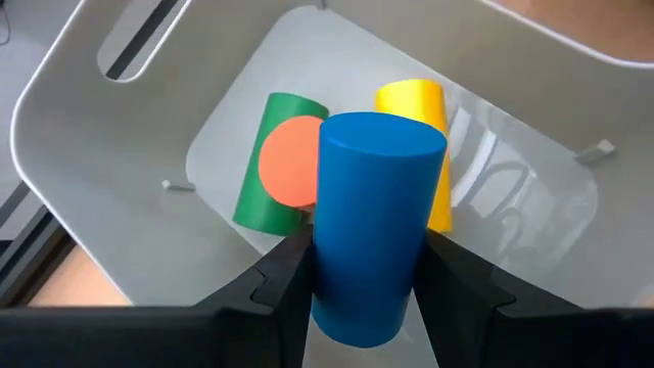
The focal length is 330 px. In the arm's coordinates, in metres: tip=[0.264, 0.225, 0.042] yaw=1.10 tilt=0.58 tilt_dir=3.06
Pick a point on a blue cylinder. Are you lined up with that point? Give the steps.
Blue cylinder: at (380, 194)
Where the gripper would land: (360, 245)
Error right in the picture ≈ 0.010 m
Error up in the picture ≈ 0.011 m
Picture right, in the arm's axes = (cos(yaw), sin(yaw)) = (cos(1.10), sin(1.10)) = (0.454, 0.891)
Picture up, in the arm's axes = (-sin(yaw), cos(yaw)) = (-0.891, 0.454)
Move = error right × picture right + error up × picture up = 0.010 × (0.454, 0.891) + 0.011 × (-0.891, 0.454) = (-0.005, 0.014) m
Target = tip + move = (0.264, 0.225) + (-0.005, 0.014) = (0.259, 0.239) m
Distance to move = √((-0.005)² + 0.014²) = 0.015 m
Lined up (within 0.02 m)? 0.015 < 0.02, so yes
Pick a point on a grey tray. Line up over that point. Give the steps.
Grey tray: at (93, 134)
Where the gripper would land: (360, 245)
Error right in the picture ≈ -0.117 m
Error up in the picture ≈ 0.048 m
Picture right, in the arm's axes = (cos(yaw), sin(yaw)) = (cos(1.10), sin(1.10)) = (0.454, 0.891)
Picture up, in the arm's axes = (-sin(yaw), cos(yaw)) = (-0.891, 0.454)
Move = error right × picture right + error up × picture up = -0.117 × (0.454, 0.891) + 0.048 × (-0.891, 0.454) = (-0.096, -0.082) m
Target = tip + move = (0.264, 0.225) + (-0.096, -0.082) = (0.168, 0.143) m
Distance to move = √((-0.096)² + (-0.082)²) = 0.126 m
Lined up before moving (within 0.02 m)? 0.126 ≥ 0.02, so no
